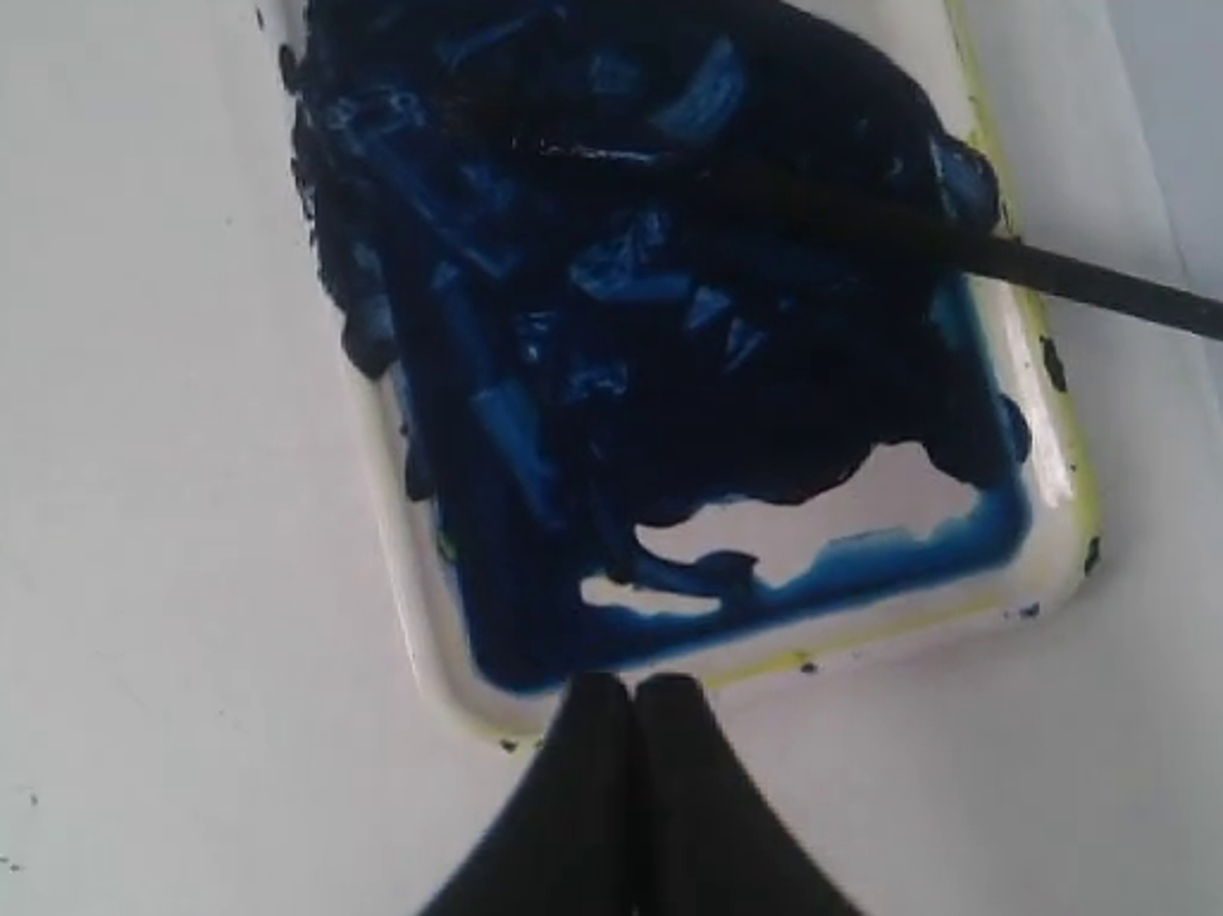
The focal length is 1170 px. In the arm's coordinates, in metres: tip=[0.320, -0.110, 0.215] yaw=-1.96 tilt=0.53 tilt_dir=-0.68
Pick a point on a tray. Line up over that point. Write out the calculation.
Tray: at (411, 621)
Going straight down, the gripper lands at: (504, 674)
Gap right in the picture ~ -0.025 m
Gap up in the picture ~ 0.014 m
Picture right, in the arm's axes = (cos(yaw), sin(yaw)) = (cos(-1.96), sin(-1.96)) = (-0.379, -0.925)
Picture up, in the arm's axes = (-sin(yaw), cos(yaw)) = (0.925, -0.379)
Move = gap right * picture right + gap up * picture up = -0.025 * (-0.379, -0.925) + 0.014 * (0.925, -0.379) = (0.022, 0.018) m
New position = tip + move = (0.320, -0.110) + (0.022, 0.018) = (0.342, -0.092) m
Distance to move = sqrt(0.022**2 + 0.018**2) = 0.028 m
Lined up already (within 0.02 m)? 0.028 >= 0.02, so no
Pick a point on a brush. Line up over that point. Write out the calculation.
Brush: at (1145, 296)
Going straight down, the gripper lands at: (504, 674)
Gap right in the picture ~ 0.177 m
Gap up in the picture ~ 0.105 m
Picture right, in the arm's axes = (cos(yaw), sin(yaw)) = (cos(-1.96), sin(-1.96)) = (-0.379, -0.925)
Picture up, in the arm's axes = (-sin(yaw), cos(yaw)) = (0.925, -0.379)
Move = gap right * picture right + gap up * picture up = 0.177 * (-0.379, -0.925) + 0.105 * (0.925, -0.379) = (0.030, -0.204) m
New position = tip + move = (0.320, -0.110) + (0.030, -0.204) = (0.350, -0.314) m
Distance to move = sqrt(0.030**2 + (-0.204)**2) = 0.206 m
Lined up already (within 0.02 m)? 0.206 >= 0.02, so no
